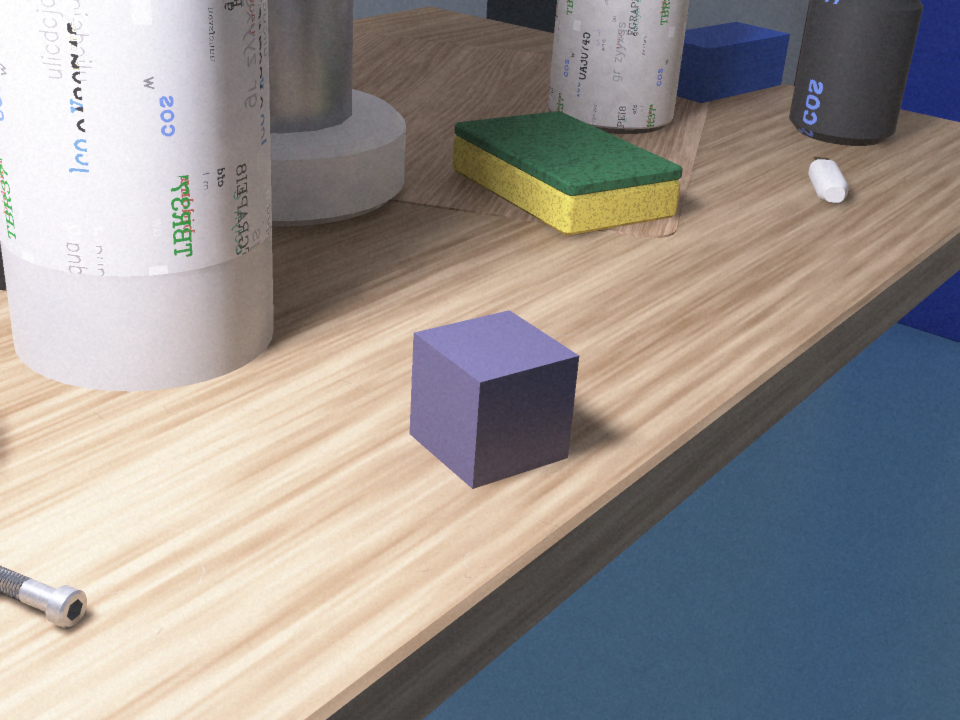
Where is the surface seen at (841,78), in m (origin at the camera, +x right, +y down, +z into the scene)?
(0.202, -0.158, 0.663)

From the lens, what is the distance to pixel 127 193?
1.145 feet

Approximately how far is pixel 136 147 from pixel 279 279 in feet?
0.414

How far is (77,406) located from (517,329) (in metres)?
0.139

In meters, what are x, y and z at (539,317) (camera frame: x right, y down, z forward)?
(0.023, -0.016, 0.448)

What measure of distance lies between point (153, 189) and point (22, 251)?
0.050 metres

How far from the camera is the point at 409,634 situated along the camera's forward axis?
0.283 meters

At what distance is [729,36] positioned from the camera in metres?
0.766

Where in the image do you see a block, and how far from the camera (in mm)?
(492, 397), 330 mm

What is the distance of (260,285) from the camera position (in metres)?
0.397

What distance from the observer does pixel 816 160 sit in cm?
61.2

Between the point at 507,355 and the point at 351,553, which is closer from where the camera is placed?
the point at 351,553

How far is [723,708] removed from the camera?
1.600 m

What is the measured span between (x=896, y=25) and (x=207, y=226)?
0.444 m

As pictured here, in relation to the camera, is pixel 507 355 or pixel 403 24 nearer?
pixel 507 355

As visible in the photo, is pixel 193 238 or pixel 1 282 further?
pixel 1 282

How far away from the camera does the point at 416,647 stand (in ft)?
0.925

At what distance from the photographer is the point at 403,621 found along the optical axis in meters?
0.287
